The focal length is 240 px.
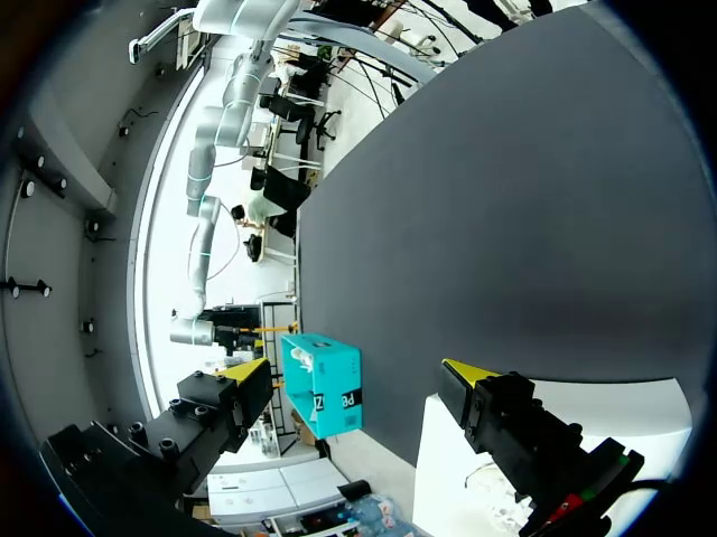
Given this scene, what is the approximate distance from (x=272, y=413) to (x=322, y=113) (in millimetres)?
4807

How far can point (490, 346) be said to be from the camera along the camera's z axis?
0.341 meters

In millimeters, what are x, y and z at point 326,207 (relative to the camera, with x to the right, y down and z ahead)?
(-125, -280, 958)

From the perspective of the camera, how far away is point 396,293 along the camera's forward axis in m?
0.566

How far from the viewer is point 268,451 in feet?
8.442

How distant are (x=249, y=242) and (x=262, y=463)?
124.48 inches

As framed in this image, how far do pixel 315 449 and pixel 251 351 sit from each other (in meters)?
1.878

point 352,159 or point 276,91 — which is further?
point 276,91

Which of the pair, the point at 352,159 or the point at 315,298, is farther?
the point at 315,298

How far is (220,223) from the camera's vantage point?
2955mm

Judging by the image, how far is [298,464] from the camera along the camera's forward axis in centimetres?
254.4

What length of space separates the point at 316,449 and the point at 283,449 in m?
0.517

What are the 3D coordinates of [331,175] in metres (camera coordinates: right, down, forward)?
(-0.107, -0.419, 0.932)

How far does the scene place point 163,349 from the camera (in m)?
2.396

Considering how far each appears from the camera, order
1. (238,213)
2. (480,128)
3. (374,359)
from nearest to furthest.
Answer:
(480,128) < (374,359) < (238,213)

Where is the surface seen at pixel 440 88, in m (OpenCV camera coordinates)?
(0.202, -0.444, 0.410)

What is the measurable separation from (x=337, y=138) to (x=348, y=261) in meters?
2.602

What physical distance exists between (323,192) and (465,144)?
0.727 metres

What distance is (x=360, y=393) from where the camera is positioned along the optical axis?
0.682 m

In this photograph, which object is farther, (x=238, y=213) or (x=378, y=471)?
(x=238, y=213)

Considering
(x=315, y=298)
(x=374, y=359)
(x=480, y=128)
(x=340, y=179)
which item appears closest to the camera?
(x=480, y=128)

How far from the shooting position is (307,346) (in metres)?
0.749

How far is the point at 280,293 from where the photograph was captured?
10.922 ft
